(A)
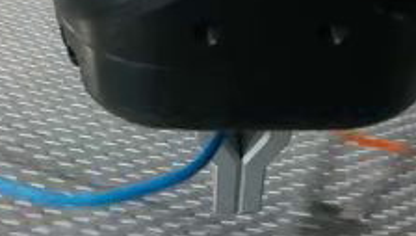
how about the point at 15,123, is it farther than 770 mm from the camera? No
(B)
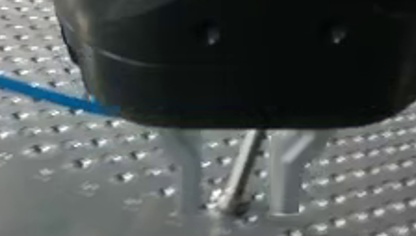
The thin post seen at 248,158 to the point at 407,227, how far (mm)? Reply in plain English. The distance from the thin post seen at 248,158 to the point at 407,227 is 95 mm.
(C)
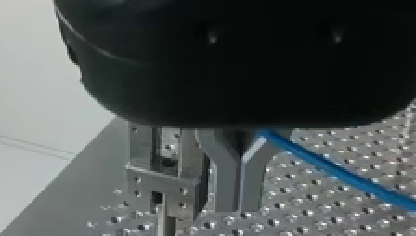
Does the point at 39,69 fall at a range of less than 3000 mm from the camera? Yes
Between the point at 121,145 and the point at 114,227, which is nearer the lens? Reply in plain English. Depth-wise, of the point at 114,227 and the point at 121,145, the nearer is the point at 114,227.
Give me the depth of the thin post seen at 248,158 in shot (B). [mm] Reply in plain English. Measured from the camera, the thin post seen at 248,158 in shot (B) is 243 mm away.
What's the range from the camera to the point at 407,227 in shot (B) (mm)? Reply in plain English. The camera's distance to the point at 407,227 in shot (B) comes out to 278 mm.
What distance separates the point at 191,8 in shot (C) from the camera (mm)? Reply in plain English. Along the camera's viewing axis, the point at 191,8 in shot (C) is 78 mm out.
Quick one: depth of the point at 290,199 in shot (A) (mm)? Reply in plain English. The point at 290,199 in shot (A) lies at roughly 453 mm from the camera.
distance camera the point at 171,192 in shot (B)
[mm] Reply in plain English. The z-distance from the camera to the point at 171,192 in shot (B) is 254 mm.
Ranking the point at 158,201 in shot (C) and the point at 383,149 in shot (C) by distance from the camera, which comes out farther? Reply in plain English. For the point at 158,201 in shot (C) versus the point at 383,149 in shot (C), the deeper object is the point at 383,149 in shot (C).
